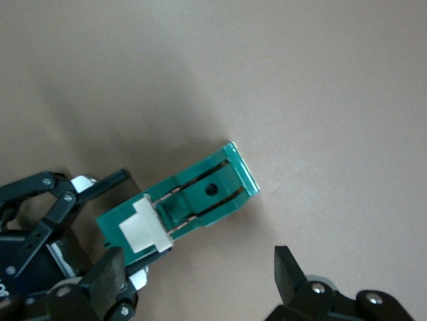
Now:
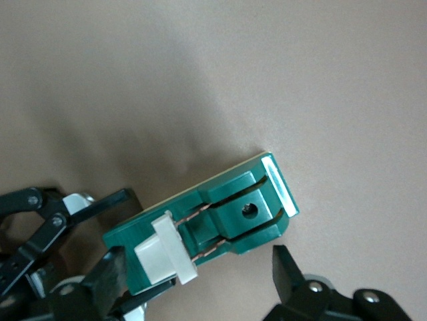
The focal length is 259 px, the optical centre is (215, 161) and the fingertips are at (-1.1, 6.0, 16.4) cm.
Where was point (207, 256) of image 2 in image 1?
[181, 229]
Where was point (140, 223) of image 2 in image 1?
[126, 205]
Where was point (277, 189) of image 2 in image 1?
[239, 172]
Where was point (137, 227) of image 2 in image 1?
[124, 208]
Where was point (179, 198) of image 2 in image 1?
[159, 183]
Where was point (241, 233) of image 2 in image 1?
[205, 209]
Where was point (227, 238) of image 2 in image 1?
[196, 214]
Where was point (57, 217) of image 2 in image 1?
[67, 194]
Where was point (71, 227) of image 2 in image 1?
[80, 203]
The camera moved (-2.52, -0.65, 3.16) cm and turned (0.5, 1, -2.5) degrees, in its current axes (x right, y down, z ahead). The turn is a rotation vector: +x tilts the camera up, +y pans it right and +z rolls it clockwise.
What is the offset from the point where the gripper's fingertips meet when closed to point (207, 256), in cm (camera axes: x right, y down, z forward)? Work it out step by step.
Match in image 1: (181, 229)
Lens distortion: small
With the camera's turn undone = (181, 229) rotated by (-0.5, -1, 2.5) degrees = (173, 230)
Parallax in x = 173 - 207 = -34 px
Pixels from centre = 173 - 215 = -42 px
Depth = (focal length * move right - pixels from centre * move ahead) / parallax = (259 * (-2.52) - (-42) * 3.16) / (-34) = (-652.68 - (-132.72)) / (-34) = -519.96 / (-34) = 15.3 cm
Right of the camera = (x - centre x) * depth / focal length = (207 - 215) * 15.3 / 259 = -0.5 cm
Down from the camera = (y - centre y) * depth / focal length = (256 - 161) * 15.3 / 259 = 5.6 cm
From the fingertips = (right, down, depth) - fingertips = (-0.5, 5.6, 15.3) - (-1.1, 6.0, 16.4) = (0.6, -0.4, -1.1) cm
Between the fingers? yes
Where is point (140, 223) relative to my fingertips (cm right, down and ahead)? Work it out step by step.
Match in image 1: (126, 205)
Lens distortion: small
With the camera's turn undone = (126, 205) rotated by (-0.5, -1, 2.5) degrees = (119, 204)
Parallax in x = 119 - 140 = -21 px
Pixels from centre = 119 - 215 = -96 px
Depth = (focal length * move right - pixels from centre * move ahead) / parallax = (259 * (-2.52) - (-96) * 3.16) / (-21) = (-652.68 - (-303.36)) / (-21) = -349.32 / (-21) = 16.6 cm
Right of the camera = (x - centre x) * depth / focal length = (140 - 215) * 16.6 / 259 = -4.8 cm
Down from the camera = (y - centre y) * depth / focal length = (223 - 161) * 16.6 / 259 = 4.0 cm
From the fingertips = (right, down, depth) - fingertips = (-4.8, 4.0, 16.6) - (-1.1, 6.0, 16.4) = (-3.7, -2.0, 0.2) cm
Between the fingers? no
